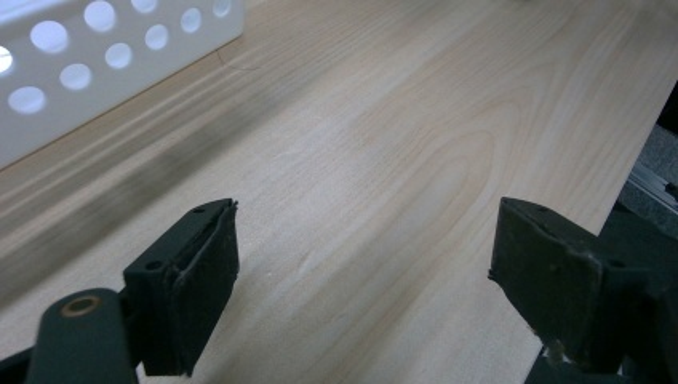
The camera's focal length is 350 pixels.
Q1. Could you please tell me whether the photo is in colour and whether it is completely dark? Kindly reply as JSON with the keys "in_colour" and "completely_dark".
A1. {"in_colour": true, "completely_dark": false}

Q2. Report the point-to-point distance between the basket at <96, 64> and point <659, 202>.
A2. 1468 mm

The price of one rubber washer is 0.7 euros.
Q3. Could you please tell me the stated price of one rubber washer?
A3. 0.7 euros

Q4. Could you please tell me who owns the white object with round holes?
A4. I'm sorry, but I can't tell from the photo who owns it.

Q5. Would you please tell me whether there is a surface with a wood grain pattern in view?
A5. Yes, there is.

